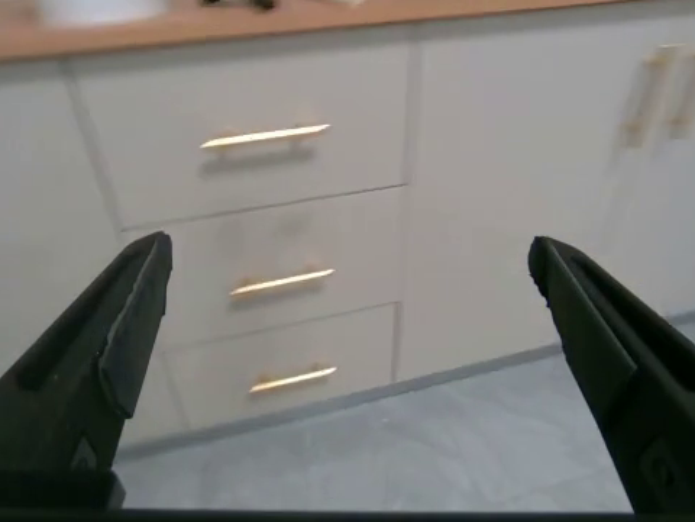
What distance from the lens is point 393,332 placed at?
92.9 cm

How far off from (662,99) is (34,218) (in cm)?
95.8

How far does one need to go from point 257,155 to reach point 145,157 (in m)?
0.14

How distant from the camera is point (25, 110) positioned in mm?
506

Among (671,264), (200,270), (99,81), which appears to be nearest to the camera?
(99,81)

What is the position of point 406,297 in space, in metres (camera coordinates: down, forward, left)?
(0.067, 0.881, -0.106)

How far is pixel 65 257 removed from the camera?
24.58 inches

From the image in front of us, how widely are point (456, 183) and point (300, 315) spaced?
0.34 m

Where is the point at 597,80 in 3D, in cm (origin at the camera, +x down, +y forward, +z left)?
(-27.1, 73.0, -37.3)

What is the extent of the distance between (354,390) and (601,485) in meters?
0.48

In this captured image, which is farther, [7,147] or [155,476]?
[155,476]

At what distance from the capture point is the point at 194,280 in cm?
71.3

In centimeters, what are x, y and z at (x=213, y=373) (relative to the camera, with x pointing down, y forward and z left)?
(20.2, 84.3, 24.2)

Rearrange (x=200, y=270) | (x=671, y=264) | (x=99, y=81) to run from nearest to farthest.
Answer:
(x=99, y=81)
(x=200, y=270)
(x=671, y=264)

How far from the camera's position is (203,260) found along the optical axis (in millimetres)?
697

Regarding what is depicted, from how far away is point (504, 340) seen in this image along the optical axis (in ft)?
3.51

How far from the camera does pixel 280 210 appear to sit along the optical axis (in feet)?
2.26

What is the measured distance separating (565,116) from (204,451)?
0.88 m

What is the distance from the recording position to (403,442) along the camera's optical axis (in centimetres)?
94.1

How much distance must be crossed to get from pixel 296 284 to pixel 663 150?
689 millimetres

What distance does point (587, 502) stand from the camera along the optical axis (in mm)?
864

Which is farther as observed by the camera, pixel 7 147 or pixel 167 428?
pixel 167 428
